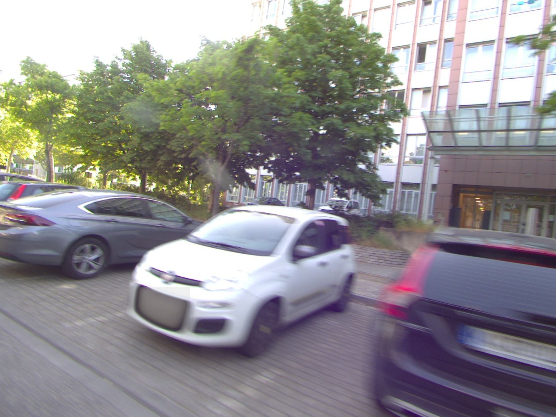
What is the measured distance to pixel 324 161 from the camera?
1305 cm

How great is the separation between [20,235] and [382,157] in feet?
82.1

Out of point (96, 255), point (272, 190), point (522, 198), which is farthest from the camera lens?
point (272, 190)

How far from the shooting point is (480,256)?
6.95ft

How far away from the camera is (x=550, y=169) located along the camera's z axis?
628 inches

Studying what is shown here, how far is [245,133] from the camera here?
37.2 feet

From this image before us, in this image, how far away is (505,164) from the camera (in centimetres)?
1703

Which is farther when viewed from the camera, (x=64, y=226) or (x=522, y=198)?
(x=522, y=198)

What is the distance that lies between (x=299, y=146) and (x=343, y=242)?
7.21 m

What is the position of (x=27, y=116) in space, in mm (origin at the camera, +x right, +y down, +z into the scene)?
(-11994, -4217, 17260)

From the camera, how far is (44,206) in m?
5.52

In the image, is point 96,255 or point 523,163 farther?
point 523,163

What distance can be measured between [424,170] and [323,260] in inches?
879

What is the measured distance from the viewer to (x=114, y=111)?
65.9ft

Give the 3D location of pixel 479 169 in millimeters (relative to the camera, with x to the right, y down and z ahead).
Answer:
(10698, -2004, 17681)

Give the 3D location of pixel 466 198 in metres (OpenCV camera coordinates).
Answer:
(13.87, -0.67, 24.58)

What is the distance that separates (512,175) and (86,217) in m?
18.7

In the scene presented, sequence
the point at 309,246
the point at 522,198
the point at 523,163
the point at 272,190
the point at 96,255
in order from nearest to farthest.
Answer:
the point at 309,246
the point at 96,255
the point at 523,163
the point at 522,198
the point at 272,190

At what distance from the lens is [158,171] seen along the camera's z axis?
19.6m

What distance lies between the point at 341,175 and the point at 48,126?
595 inches

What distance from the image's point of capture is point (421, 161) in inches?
978

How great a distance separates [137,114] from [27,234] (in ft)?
41.3
